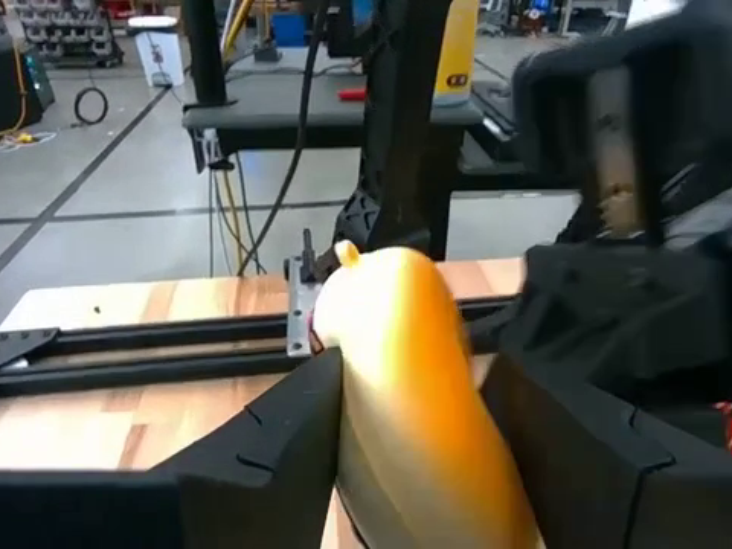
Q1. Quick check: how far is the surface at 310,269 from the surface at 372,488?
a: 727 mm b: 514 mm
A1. b

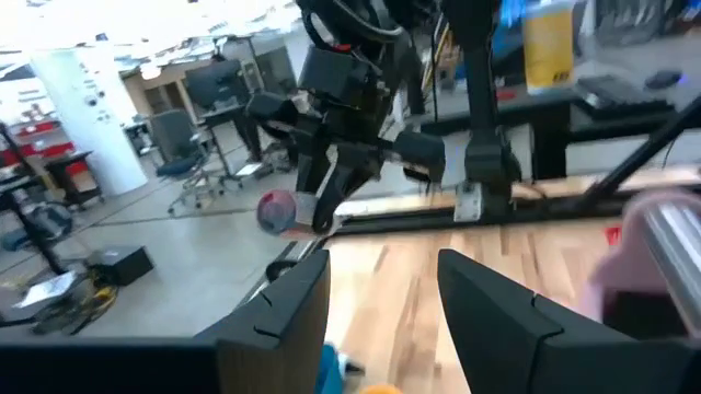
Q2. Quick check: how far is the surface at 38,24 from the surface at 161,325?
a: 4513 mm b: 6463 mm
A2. a

